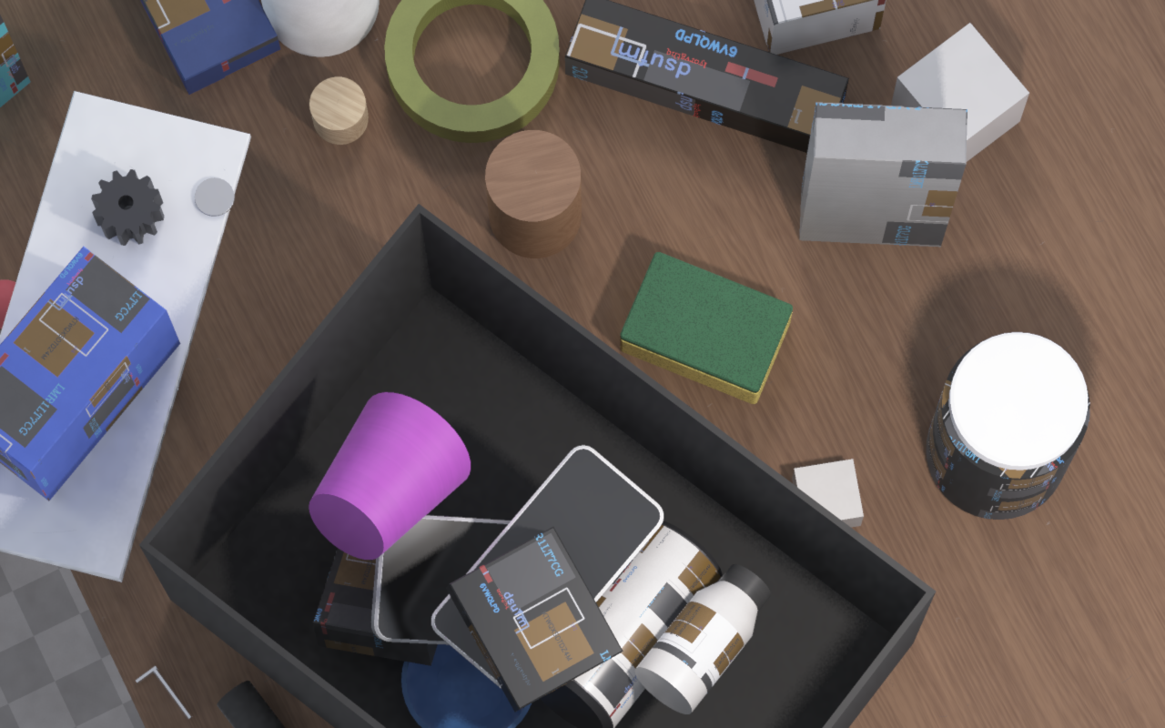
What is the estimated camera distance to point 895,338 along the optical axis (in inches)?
97.24

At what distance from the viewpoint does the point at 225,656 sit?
95.36 inches

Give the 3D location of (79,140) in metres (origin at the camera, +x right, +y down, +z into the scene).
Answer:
(-0.306, -0.136, 2.389)

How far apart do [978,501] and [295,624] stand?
1.402 feet

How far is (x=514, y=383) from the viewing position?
8.074 feet

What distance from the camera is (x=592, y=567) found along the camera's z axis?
91.36 inches

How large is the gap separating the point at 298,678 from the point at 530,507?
0.170 meters

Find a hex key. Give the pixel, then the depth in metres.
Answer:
[167,687], 2.415 metres

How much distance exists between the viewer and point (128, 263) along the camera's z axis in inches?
93.30

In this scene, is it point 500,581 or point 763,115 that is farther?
point 763,115

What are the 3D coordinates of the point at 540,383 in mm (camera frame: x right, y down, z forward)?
(-27, 12, 2461)

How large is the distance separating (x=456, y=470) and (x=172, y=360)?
0.190m

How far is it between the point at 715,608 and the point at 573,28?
42.2cm

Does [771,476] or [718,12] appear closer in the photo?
[771,476]

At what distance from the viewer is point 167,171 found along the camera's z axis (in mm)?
2384

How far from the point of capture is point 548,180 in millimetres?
2409

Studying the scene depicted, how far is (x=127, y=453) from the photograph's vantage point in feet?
7.680

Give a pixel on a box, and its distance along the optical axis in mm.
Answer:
(533, 619), 2284 mm
